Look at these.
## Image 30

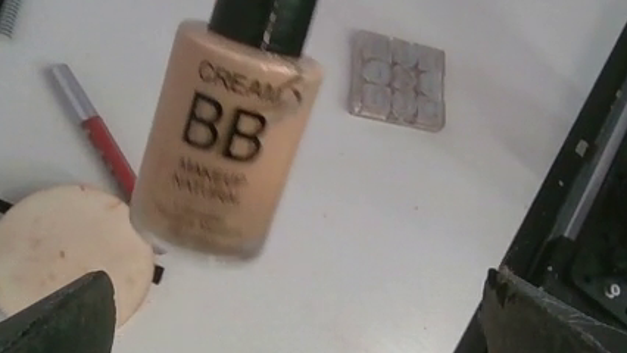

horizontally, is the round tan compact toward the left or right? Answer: Left.
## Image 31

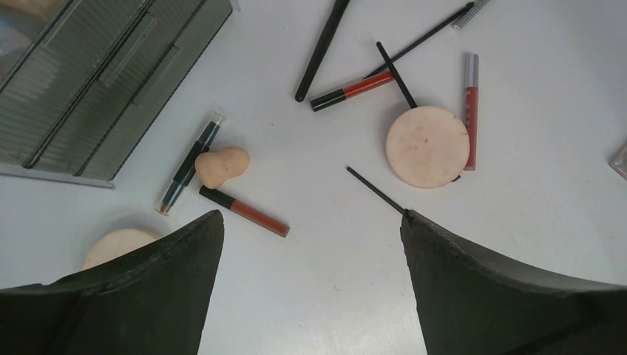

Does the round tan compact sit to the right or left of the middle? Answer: Right.
